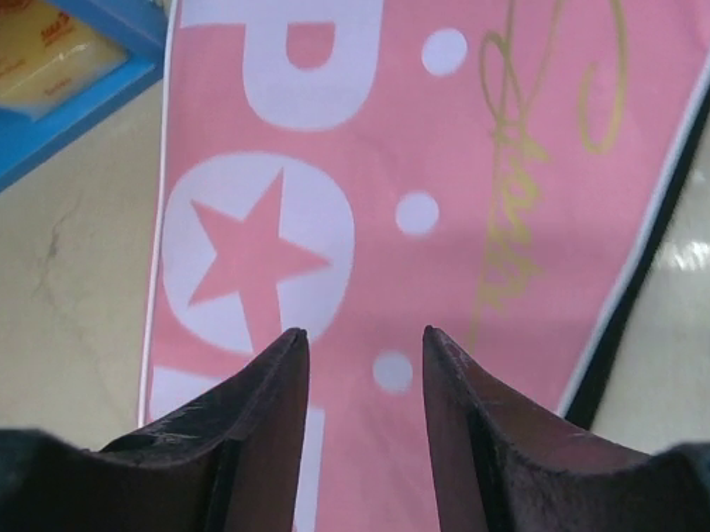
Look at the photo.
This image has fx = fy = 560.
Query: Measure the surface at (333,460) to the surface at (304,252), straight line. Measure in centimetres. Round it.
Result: Just about 9 centimeters.
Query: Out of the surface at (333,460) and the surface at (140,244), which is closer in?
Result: The surface at (333,460) is nearer.
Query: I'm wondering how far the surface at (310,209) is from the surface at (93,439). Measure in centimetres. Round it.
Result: Roughly 18 centimeters in a straight line.
